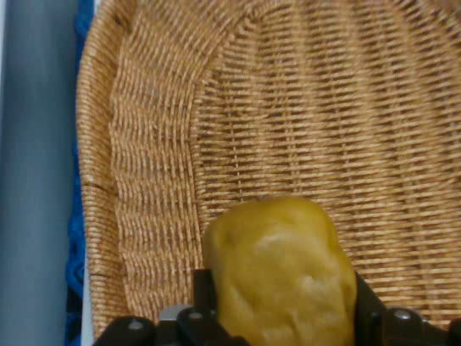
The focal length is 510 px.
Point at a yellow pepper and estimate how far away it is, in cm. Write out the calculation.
Location: (285, 276)
Edge pixels: (217, 299), (355, 279)
Span in the image = √((355 − 217)² + (299 − 279)²) = 139 px
Physical span ≈ 4.2 cm
Distance from the camera = focal length × physical span ÷ span in the image = 510 × 4.2 ÷ 139 = 15.4 cm
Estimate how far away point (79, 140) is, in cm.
27.9
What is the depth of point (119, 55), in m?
0.31
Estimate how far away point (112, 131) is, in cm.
29.8
